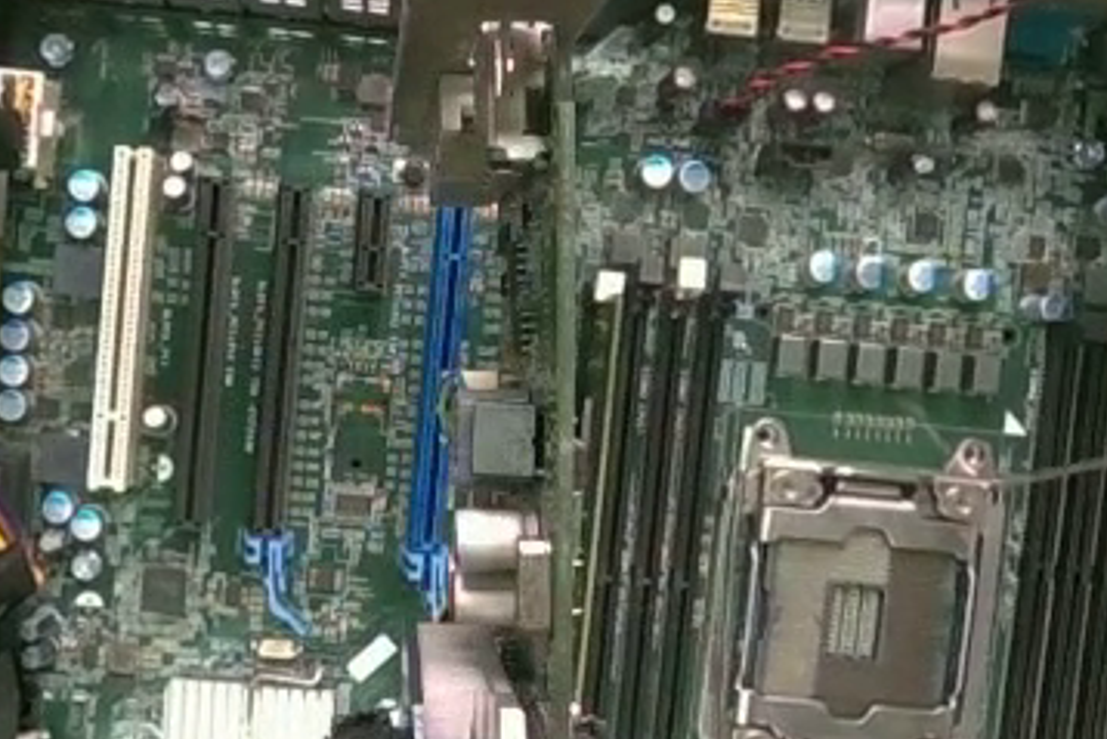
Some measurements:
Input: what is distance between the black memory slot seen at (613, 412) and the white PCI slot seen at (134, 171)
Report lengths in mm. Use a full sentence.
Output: distance from the black memory slot seen at (613, 412) to the white PCI slot seen at (134, 171) is roughly 136 millimeters
